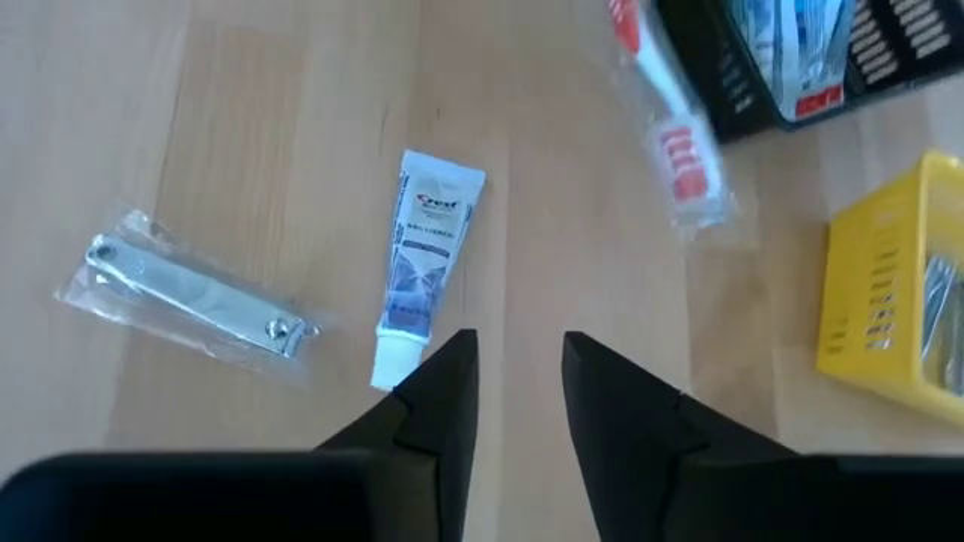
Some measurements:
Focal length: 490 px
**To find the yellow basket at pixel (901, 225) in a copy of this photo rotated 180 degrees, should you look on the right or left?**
Left

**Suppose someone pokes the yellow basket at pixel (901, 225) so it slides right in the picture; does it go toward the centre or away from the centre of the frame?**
Away from the centre

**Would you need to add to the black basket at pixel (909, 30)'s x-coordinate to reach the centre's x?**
No

